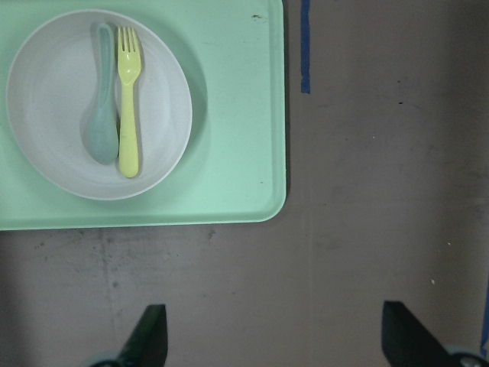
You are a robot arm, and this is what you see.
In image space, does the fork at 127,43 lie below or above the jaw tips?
above

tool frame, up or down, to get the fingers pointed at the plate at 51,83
up

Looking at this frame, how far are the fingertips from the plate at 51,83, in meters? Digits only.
0.365

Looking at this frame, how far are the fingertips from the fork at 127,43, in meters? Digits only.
0.331

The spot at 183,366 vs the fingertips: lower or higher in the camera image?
lower

